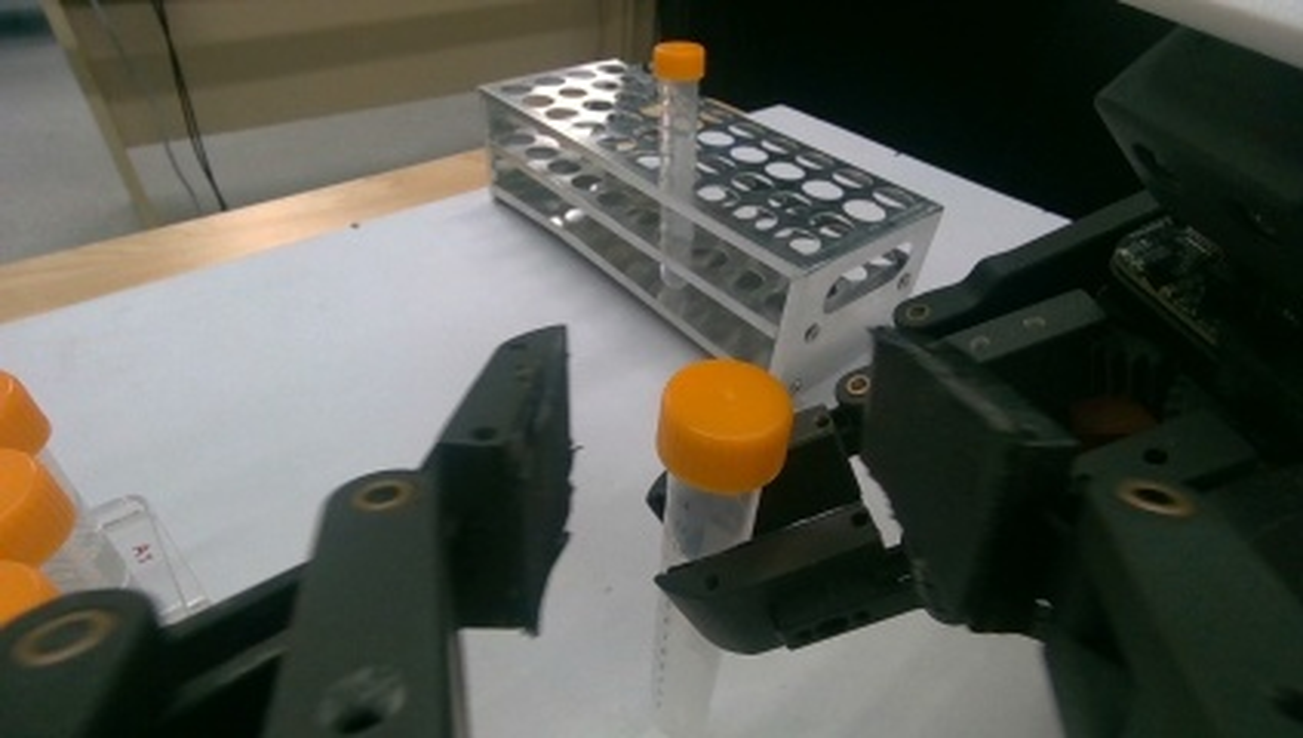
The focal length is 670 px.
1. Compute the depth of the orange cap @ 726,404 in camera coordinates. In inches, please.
~4.2 inches.
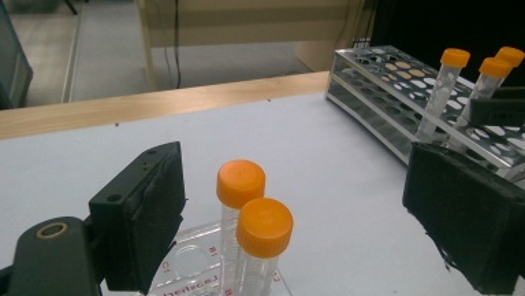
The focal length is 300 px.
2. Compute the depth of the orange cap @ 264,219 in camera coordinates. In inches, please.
~4.3 inches.
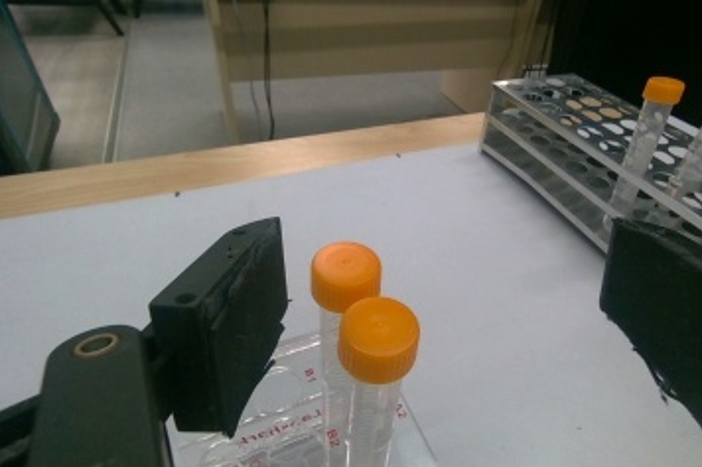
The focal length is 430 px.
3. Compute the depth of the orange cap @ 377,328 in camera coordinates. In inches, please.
~4.3 inches.
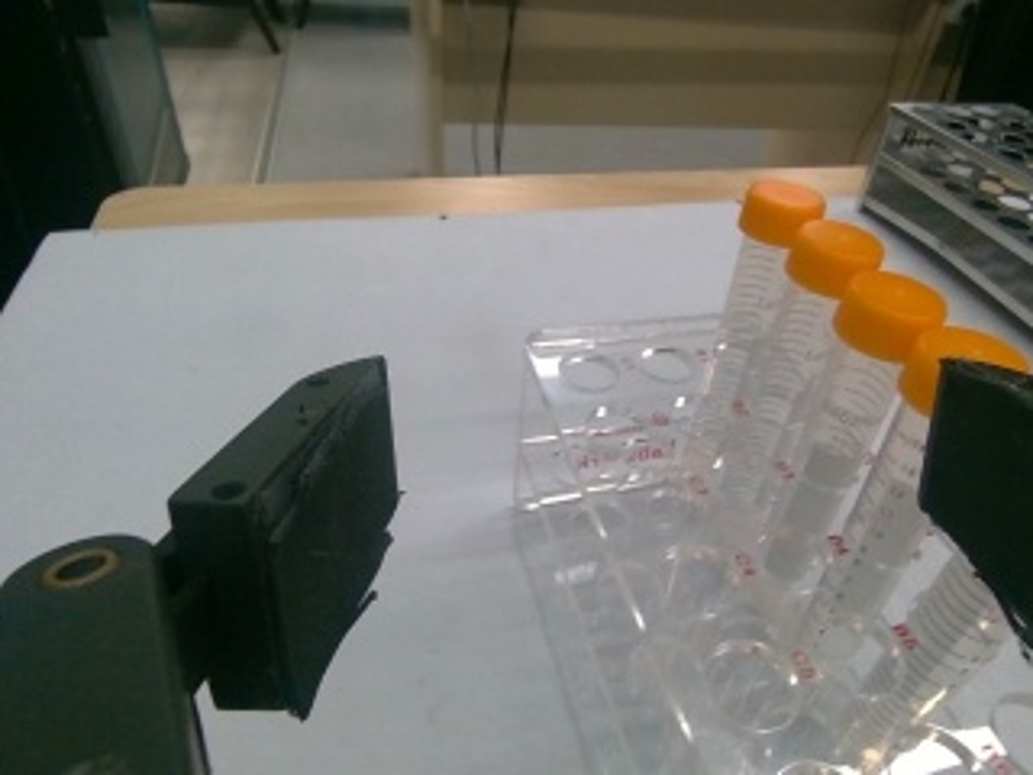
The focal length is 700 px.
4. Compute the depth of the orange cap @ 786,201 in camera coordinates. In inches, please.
~7.0 inches.
